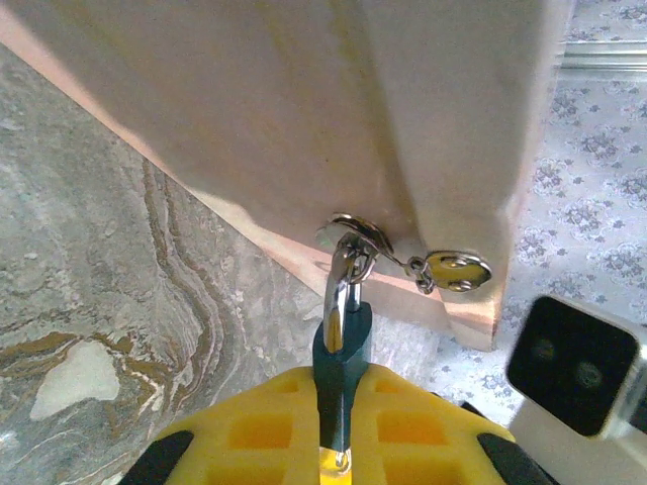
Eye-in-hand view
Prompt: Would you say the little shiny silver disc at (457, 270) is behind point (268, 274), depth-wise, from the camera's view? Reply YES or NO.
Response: NO.

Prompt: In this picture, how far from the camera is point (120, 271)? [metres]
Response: 0.099 m.

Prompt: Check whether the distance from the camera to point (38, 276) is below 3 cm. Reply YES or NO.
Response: NO.

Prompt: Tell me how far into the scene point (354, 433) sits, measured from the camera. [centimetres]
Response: 6.3 cm.

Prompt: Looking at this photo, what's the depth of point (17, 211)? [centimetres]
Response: 7.6 cm.

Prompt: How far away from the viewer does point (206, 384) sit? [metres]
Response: 0.138 m.

